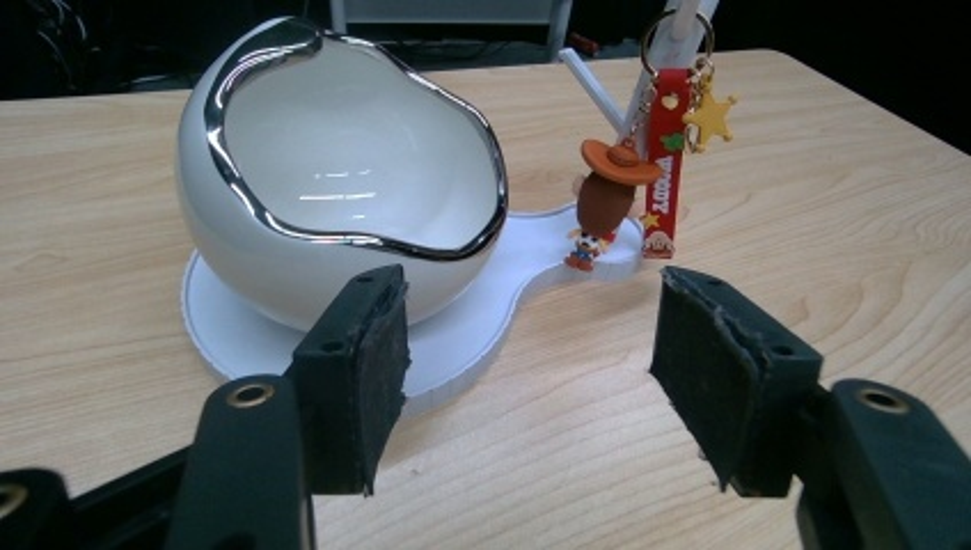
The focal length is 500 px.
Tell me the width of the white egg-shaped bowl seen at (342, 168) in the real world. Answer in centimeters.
11.9
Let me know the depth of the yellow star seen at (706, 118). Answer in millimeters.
222
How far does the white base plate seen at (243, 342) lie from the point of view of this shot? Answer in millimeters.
222
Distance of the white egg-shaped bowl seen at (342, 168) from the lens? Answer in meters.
0.253
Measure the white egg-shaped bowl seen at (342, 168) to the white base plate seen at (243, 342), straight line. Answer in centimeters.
9.7
